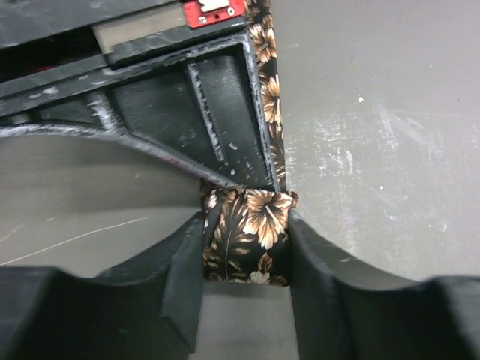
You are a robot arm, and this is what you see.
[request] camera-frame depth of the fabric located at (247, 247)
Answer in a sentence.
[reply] The distance between the lens and the fabric located at (247, 247) is 127 millimeters.
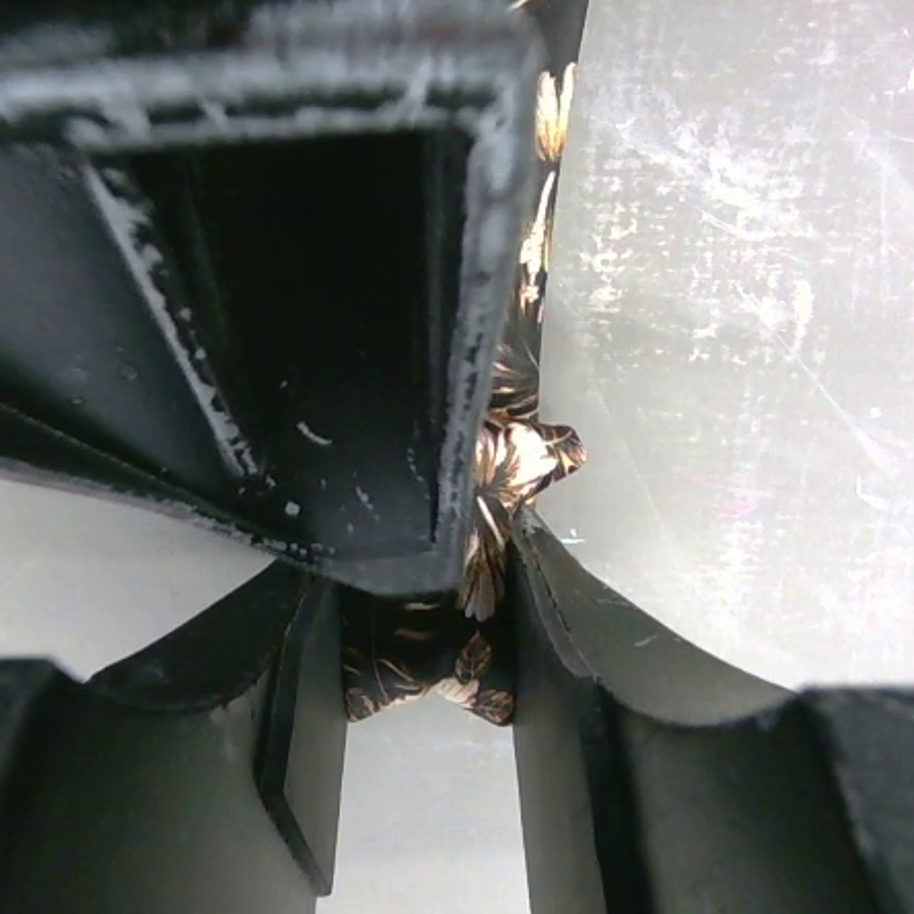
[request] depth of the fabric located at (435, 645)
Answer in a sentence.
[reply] The distance between the lens and the fabric is 129 millimeters.
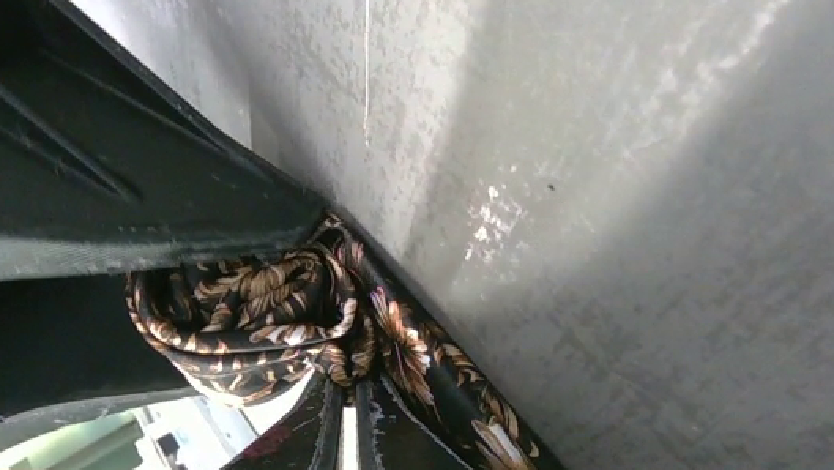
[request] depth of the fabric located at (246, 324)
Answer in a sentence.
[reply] The distance between the lens and the fabric is 122 millimeters.
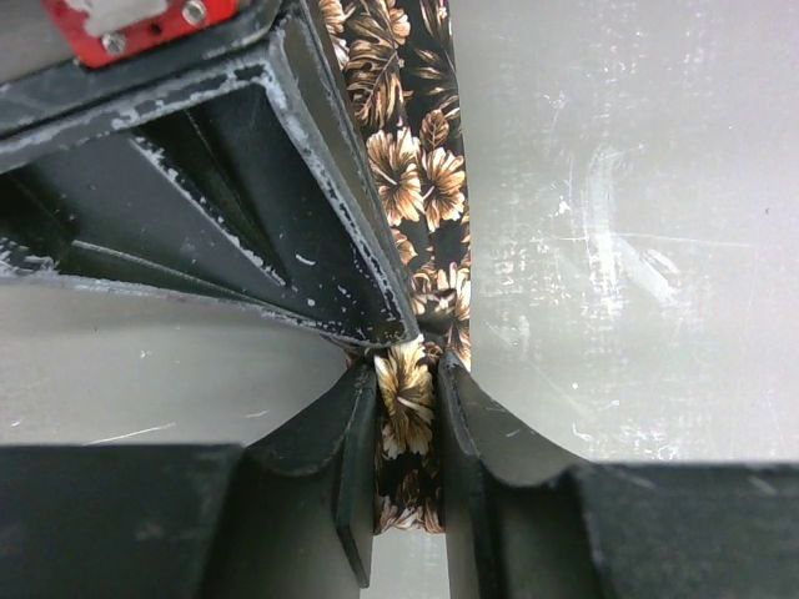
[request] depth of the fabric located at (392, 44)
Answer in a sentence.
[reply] The distance between the lens and the fabric is 130 millimeters.
